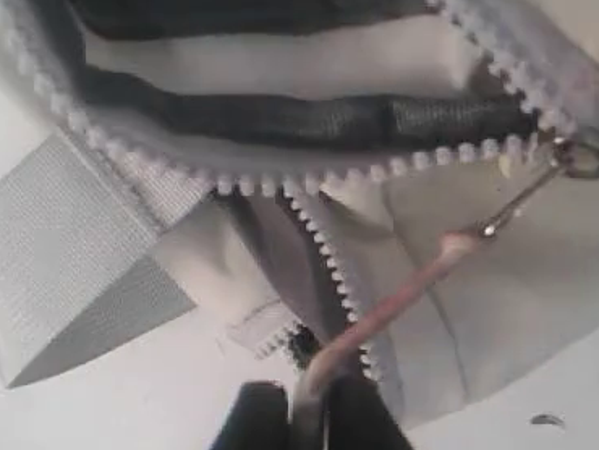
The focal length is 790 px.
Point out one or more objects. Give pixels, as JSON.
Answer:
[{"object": "thin pink string", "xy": [399, 301]}]

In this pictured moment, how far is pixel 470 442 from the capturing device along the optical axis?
30.2 cm

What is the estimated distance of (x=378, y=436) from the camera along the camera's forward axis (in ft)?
0.319

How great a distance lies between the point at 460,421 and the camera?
30.0cm

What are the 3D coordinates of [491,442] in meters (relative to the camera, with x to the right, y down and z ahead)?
(0.072, 0.082, 0.302)

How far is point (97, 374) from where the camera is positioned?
11.52 inches

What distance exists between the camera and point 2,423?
0.297 m

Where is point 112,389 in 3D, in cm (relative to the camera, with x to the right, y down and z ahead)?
(-6.9, 6.1, 29.4)

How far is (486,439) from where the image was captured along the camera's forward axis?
30.2 centimetres

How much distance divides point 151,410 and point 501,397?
13.0 cm

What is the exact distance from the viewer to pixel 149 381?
294mm

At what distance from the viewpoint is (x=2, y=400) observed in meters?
0.295
